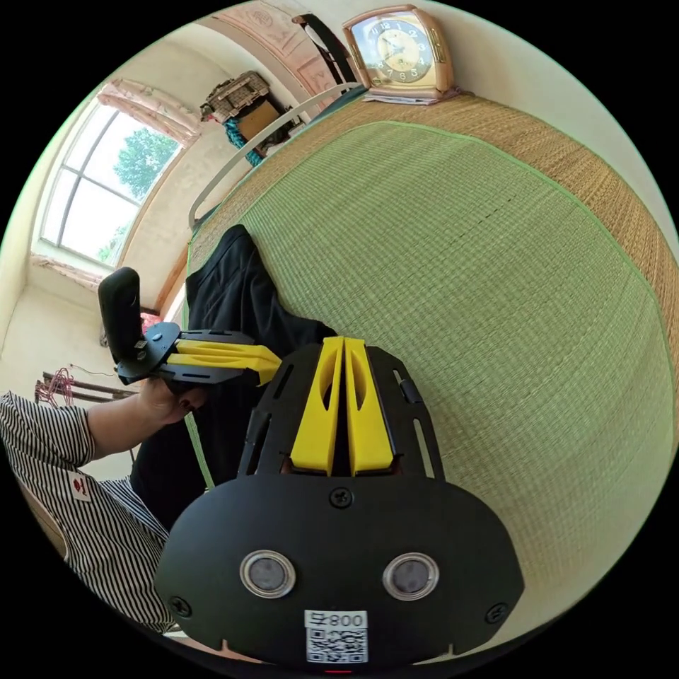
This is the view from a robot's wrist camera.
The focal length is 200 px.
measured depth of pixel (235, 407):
24 cm
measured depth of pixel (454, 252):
17 cm
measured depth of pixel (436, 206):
19 cm
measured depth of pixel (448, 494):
4 cm
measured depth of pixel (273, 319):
24 cm
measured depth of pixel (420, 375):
17 cm
